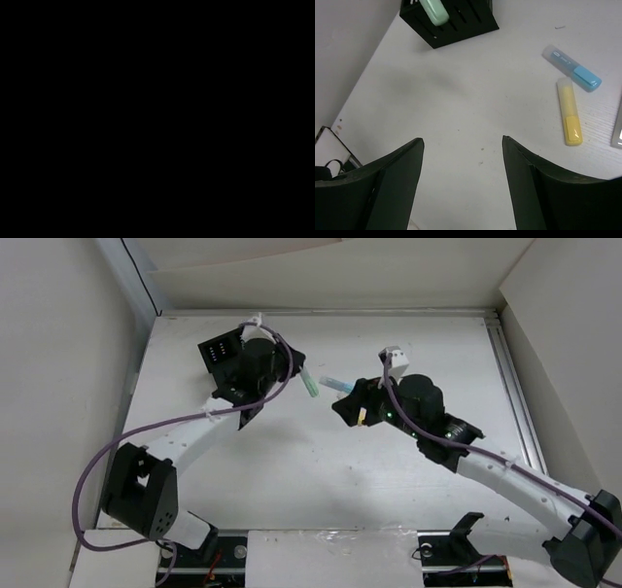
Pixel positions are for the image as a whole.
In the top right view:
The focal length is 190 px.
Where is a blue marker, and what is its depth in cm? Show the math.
Location: (574, 68)
Endpoints: (545, 48), (597, 88)
Apparent size = sqrt((597 - 545)^2 + (88 - 48)^2) = 66 px
Actual size: about 12.2 cm
Distance from the camera = focal length * actual size / apparent size = 190 * 12.2 / 66 = 35.1 cm
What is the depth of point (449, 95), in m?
0.447
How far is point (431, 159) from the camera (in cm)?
41.8
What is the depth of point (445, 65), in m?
0.479
